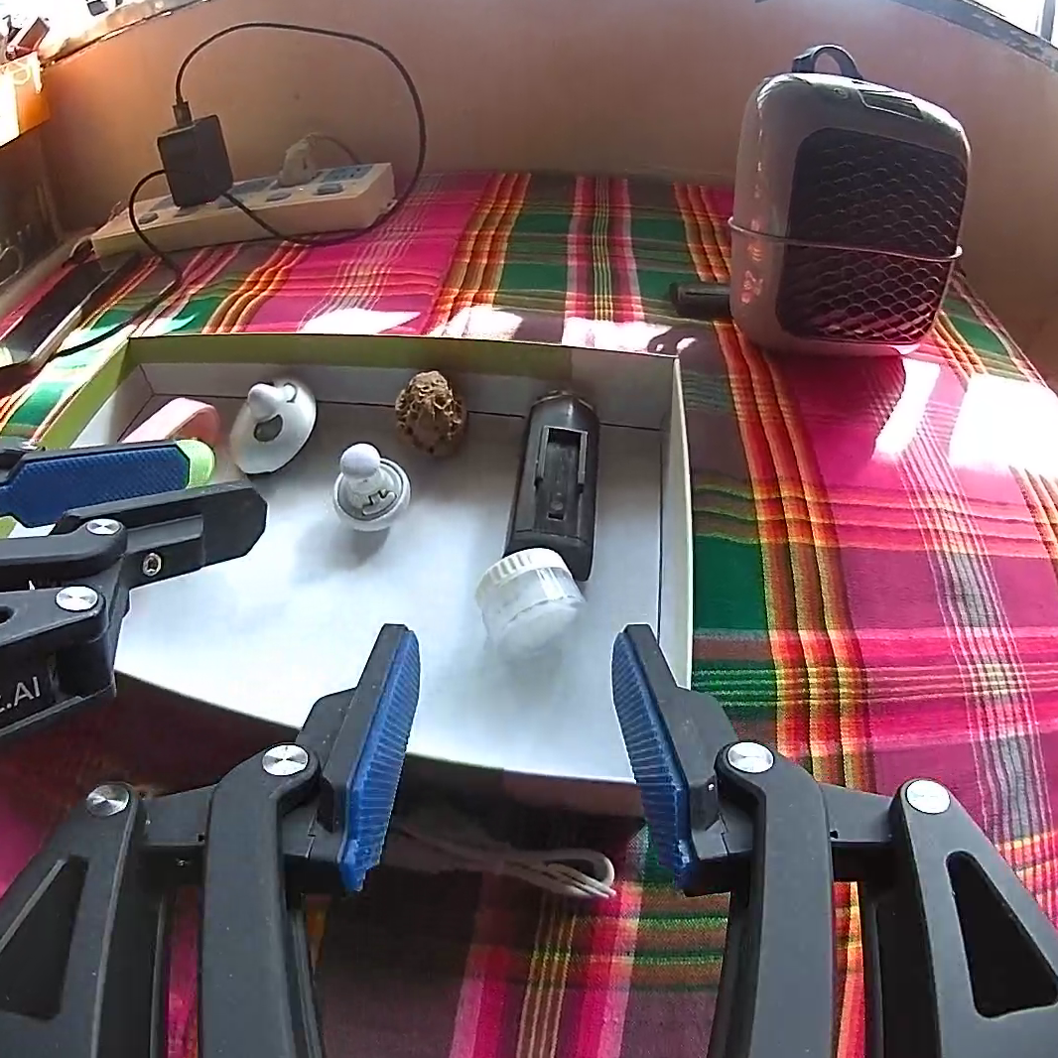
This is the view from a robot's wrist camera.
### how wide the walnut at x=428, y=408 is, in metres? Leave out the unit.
0.023

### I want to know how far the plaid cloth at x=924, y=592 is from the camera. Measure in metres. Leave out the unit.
0.176

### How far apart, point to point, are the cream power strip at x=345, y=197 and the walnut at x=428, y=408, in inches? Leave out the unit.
9.7

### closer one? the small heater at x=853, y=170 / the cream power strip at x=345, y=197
small heater

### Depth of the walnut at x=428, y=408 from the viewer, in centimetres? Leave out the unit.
20.1

